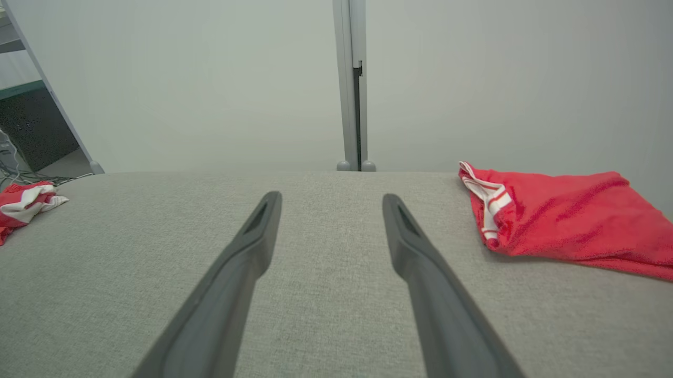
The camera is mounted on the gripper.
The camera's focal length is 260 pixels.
Range to point (129, 14)?
(A) 40.8 inches
(B) 24.9 inches
B

20 inches — is point (396, 316) closer than that to the camera?
(A) Yes
(B) No
A

Determine whether point (600, 314) or point (598, 123) is closer to the camera.
(A) point (598, 123)
(B) point (600, 314)
B

Of point (316, 251) and point (297, 44), which one is farther from the camera?
(A) point (316, 251)
(B) point (297, 44)
B

Give me the range from the camera to point (568, 312).
(A) 3.4 inches
(B) 7.7 inches
(C) 5.1 inches
B

How far is point (600, 314) from point (598, 123)?
(A) 13.0 inches
(B) 22.8 inches
B

